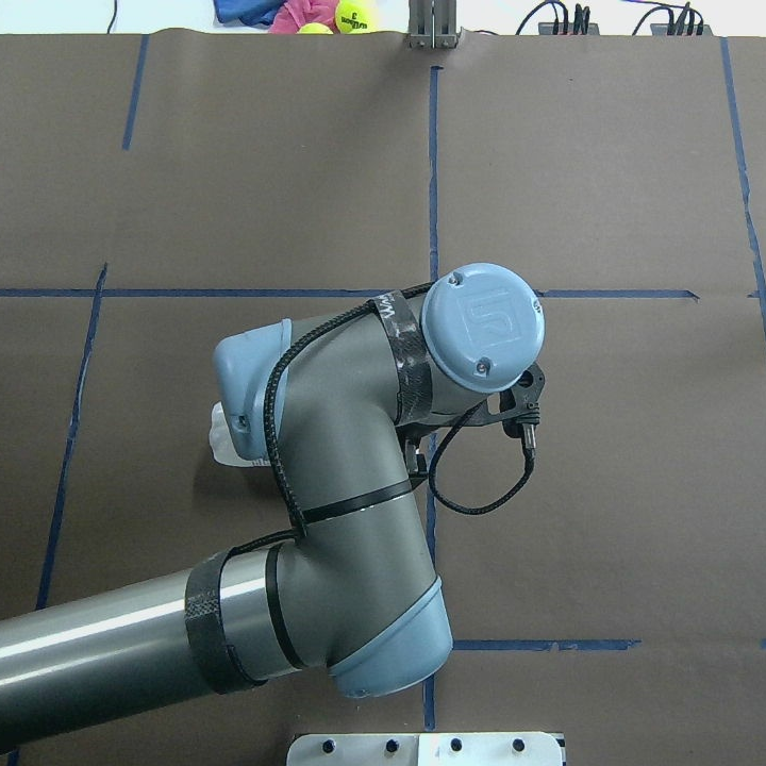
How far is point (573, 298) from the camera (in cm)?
89.5
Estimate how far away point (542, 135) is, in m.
0.98
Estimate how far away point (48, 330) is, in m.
0.88
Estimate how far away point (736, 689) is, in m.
0.74
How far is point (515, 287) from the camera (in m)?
0.45
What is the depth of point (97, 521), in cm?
79.5
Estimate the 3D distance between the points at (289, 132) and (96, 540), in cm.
55.7
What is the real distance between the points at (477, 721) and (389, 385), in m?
0.45
